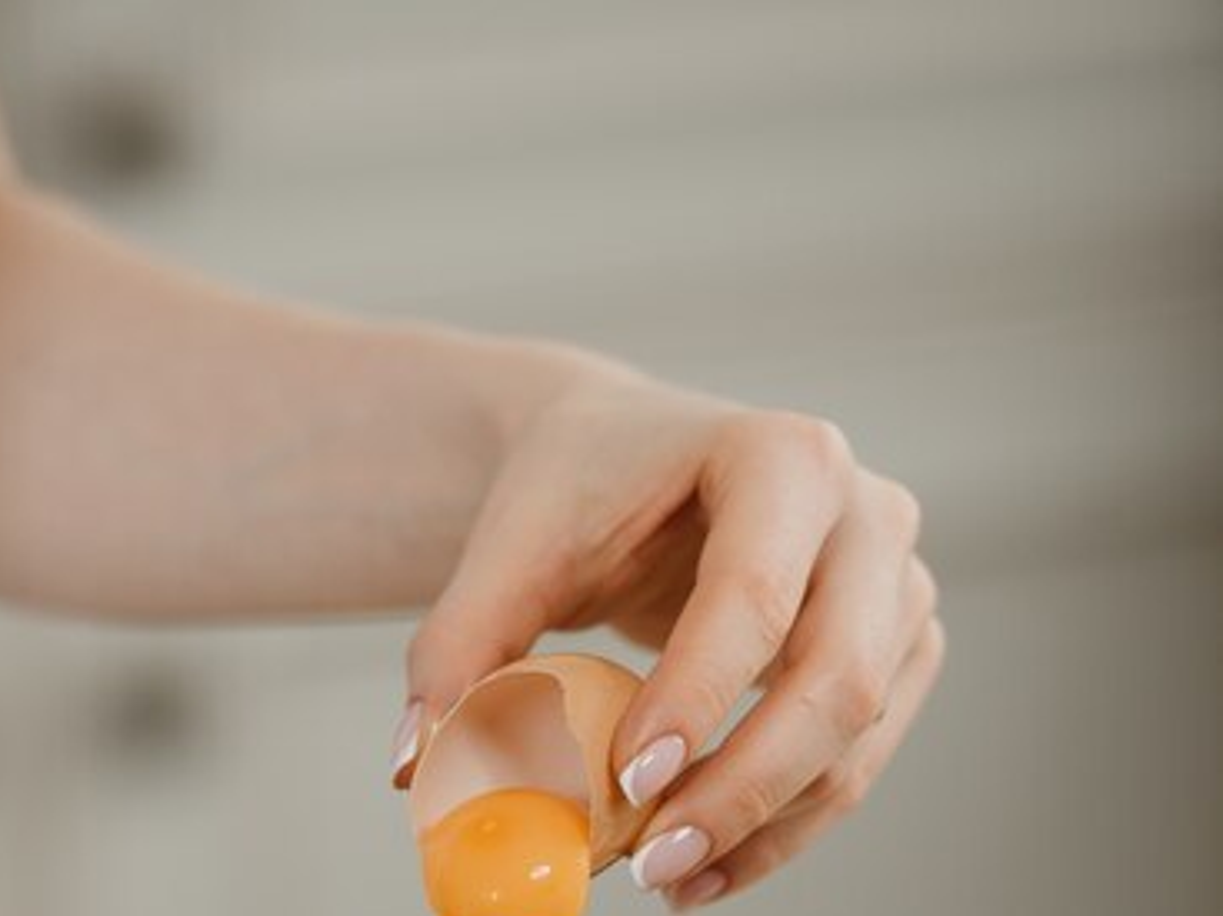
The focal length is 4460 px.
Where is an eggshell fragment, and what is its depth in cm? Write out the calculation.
Pixel: (534, 744)
Edge pixels: (421, 754), (611, 741)
Size in pixels = sqrt((611 - 421)^2 + (754 - 741)^2) = 190 px
Physical size: about 4.5 cm
Distance = focal length * physical size / size in pixels = 4460 * 4.5 / 190 = 105.6 cm
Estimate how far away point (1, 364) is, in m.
1.29
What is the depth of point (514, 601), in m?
1.08
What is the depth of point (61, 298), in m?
1.29
